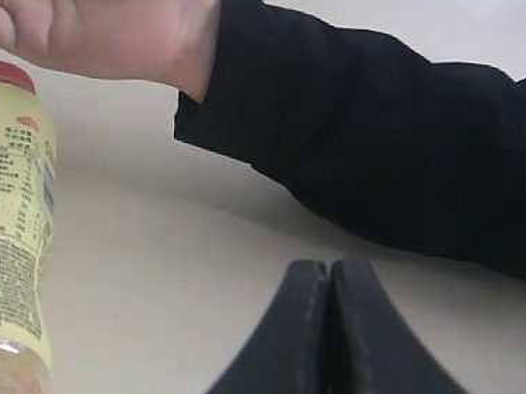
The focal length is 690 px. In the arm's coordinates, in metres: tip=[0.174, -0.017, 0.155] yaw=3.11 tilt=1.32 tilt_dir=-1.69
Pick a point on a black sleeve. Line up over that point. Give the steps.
Black sleeve: pixel (436, 159)
Spot straight below the gripper: below the picture
Error right in the picture: about 0.110 m
Error up in the picture: about 0.220 m
Picture right, in the arm's axes = (cos(yaw), sin(yaw)) = (cos(3.11), sin(3.11)) = (-1.000, 0.032)
Picture up, in the arm's axes = (-sin(yaw), cos(yaw)) = (-0.032, -1.000)
Move = error right * picture right + error up * picture up = 0.110 * (-1.000, 0.032) + 0.220 * (-0.032, -1.000) = (-0.117, -0.216) m
Goal = tip + move = (0.174, -0.017) + (-0.117, -0.216) = (0.057, -0.233) m
Distance to move = sqrt((-0.117)^2 + (-0.216)^2) = 0.246 m
Lined up to begin with (within 0.02 m)? 0.246 >= 0.02, so no
